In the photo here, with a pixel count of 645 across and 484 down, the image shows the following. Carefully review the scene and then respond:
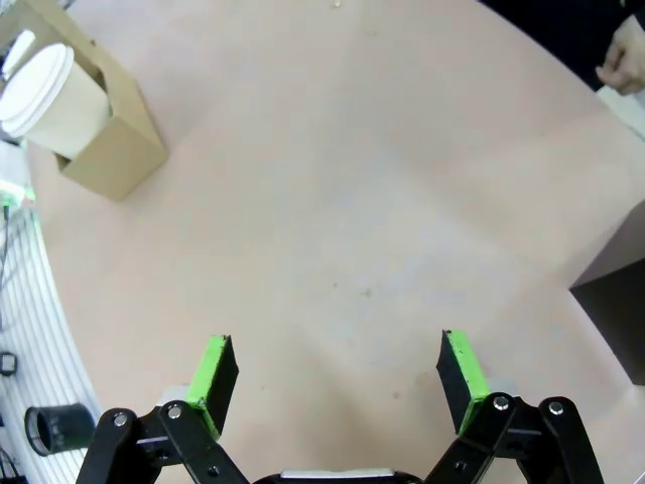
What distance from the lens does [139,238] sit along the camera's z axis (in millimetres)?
346

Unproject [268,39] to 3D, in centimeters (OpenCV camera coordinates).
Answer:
(-6.3, -24.2, 37.4)

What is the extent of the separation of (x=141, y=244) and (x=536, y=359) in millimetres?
375

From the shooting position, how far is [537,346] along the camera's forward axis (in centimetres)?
24.2

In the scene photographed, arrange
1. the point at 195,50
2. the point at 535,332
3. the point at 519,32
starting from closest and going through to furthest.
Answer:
the point at 535,332
the point at 519,32
the point at 195,50

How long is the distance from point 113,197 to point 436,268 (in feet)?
1.087

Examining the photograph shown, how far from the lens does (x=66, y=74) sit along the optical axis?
8.56 inches

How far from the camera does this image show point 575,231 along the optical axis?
254 mm

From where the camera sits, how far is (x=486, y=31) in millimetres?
315

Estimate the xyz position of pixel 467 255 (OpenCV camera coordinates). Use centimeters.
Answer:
(11.2, 0.4, 27.2)

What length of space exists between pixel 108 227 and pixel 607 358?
1.646 ft

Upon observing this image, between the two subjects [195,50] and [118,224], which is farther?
[195,50]

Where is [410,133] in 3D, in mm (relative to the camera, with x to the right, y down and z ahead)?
(77, -102, 306)

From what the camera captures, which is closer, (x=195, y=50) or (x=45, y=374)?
(x=195, y=50)

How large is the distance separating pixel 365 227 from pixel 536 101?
0.207 m

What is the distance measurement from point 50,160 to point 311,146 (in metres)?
0.406

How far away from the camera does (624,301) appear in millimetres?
176

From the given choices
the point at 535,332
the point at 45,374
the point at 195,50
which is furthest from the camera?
the point at 45,374

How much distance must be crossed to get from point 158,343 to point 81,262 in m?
0.153

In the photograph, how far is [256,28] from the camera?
384 mm

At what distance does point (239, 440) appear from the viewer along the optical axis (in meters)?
0.277

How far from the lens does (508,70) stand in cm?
30.0
